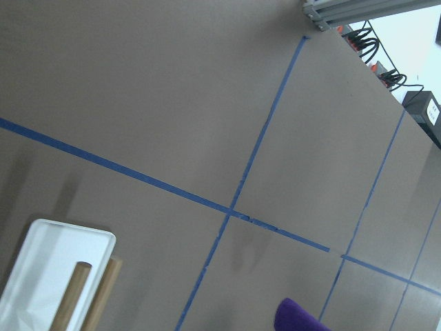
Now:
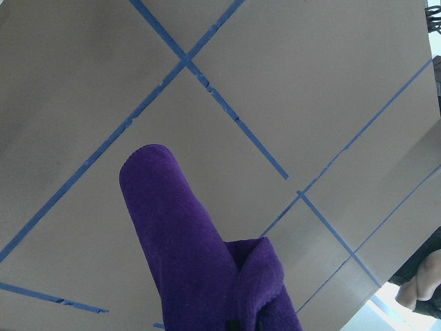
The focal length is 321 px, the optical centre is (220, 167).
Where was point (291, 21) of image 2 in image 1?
[290, 148]
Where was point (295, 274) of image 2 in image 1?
[366, 321]
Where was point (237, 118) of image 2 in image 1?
[276, 228]
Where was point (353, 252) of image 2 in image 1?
[409, 279]
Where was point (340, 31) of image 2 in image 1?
[327, 134]
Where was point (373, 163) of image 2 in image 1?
[393, 204]
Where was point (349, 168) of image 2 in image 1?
[375, 218]
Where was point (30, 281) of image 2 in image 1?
out of view
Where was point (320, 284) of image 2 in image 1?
[392, 319]
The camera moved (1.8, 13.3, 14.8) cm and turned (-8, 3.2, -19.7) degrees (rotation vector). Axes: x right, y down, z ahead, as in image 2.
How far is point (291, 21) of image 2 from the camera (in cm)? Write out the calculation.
In image 1: (290, 148)
Lens distortion: small
With the camera's turn undone = (290, 148) rotated by (8, -3.2, 19.7) degrees = (282, 126)
Parallax in y = 126 - 21 = 105 px
Pixels from centre = 126 - 167 = -41 px
Depth = (focal length × move down - pixels from centre × move ahead) / parallax = (321 × 13.3 - (-41) × 14.8) / 105 = (4269.3 - (-606.8)) / 105 = 4876.1 / 105 = 46.4 cm
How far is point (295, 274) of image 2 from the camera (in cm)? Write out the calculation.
In image 1: (366, 321)
Lens distortion: small
With the camera's turn undone = (366, 321) rotated by (8, -3.2, 19.7) degrees = (289, 301)
Parallax in y = 301 - 274 = 27 px
Pixels from centre = 301 - 167 = 134 px
Depth = (focal length × move down - pixels from centre × move ahead) / parallax = (321 × 13.3 - 134 × 14.8) / 27 = (4269.3 - 1983.2) / 27 = 2286.1 / 27 = 84.7 cm
